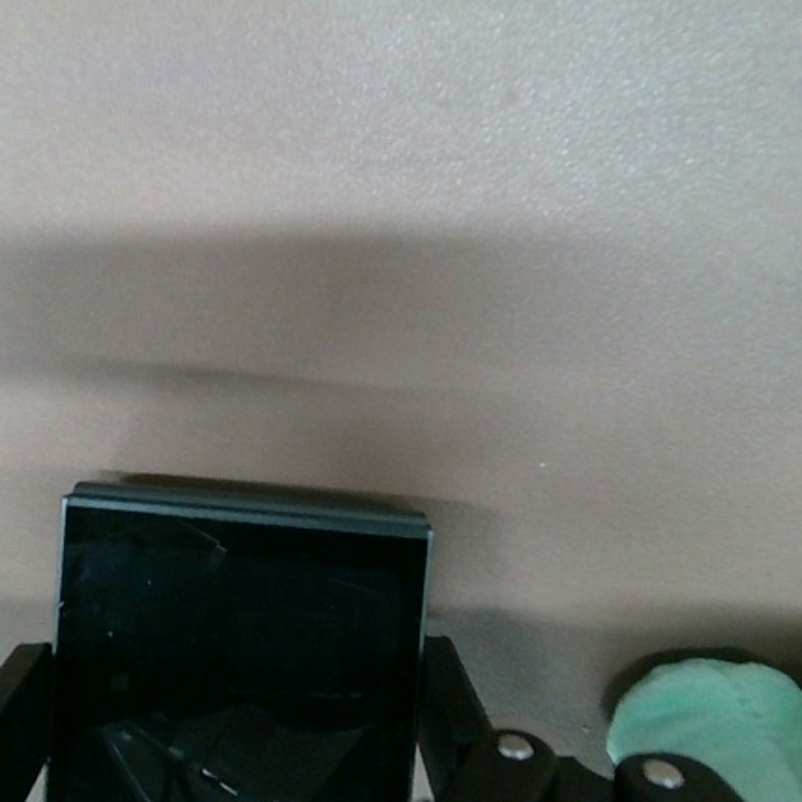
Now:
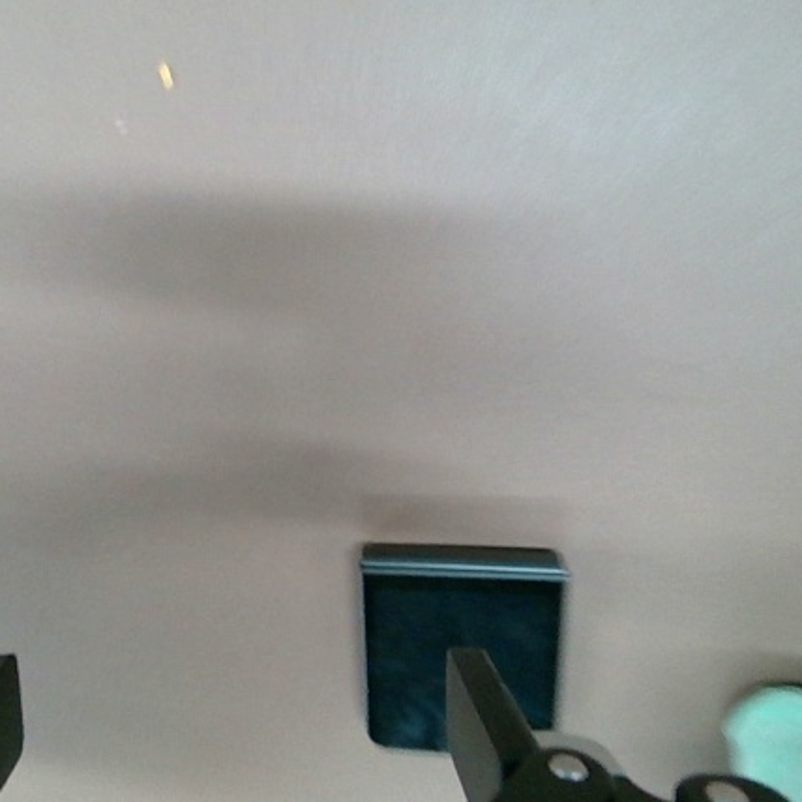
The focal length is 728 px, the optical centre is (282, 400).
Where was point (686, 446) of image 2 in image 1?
[447, 234]
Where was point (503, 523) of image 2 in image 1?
[173, 423]
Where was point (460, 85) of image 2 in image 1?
out of view
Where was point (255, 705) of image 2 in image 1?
out of view
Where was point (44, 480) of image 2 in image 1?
out of view
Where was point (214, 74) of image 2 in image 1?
out of view
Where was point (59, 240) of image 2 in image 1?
out of view
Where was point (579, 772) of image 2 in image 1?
on the gripper
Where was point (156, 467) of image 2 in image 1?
out of view
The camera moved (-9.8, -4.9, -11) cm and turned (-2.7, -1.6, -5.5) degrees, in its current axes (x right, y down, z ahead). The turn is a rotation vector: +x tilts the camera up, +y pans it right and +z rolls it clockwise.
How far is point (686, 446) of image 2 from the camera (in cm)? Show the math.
Match in image 1: (447, 234)
Lens distortion: small
With the camera's turn undone = (447, 234) rotated by (2.7, 1.6, 5.5) degrees = (488, 214)
Disparity in y = 214 − 446 = -232 px
Pixels from centre = 214 − 400 = -186 px
Depth = (focal length × move down − pixels from centre × move ahead) / disparity = (728 × (-4.9) − (-186) × (-11)) / (-232) = (-3567.2 − 2046) / (-232) = -5613.2 / (-232) = 24.2 cm
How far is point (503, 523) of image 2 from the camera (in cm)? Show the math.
Match in image 1: (173, 423)
Lens distortion: small
With the camera's turn undone = (173, 423) rotated by (2.7, 1.6, 5.5) degrees = (194, 379)
Disparity in x = 194 − 503 = -309 px
Pixels from centre = 194 − 282 = -88 px
Depth = (focal length × move right − pixels from centre × move ahead) / disparity = (728 × (-9.8) − (-88) × (-11)) / (-309) = (-7134.4 − 968) / (-309) = -8102.4 / (-309) = 26.2 cm
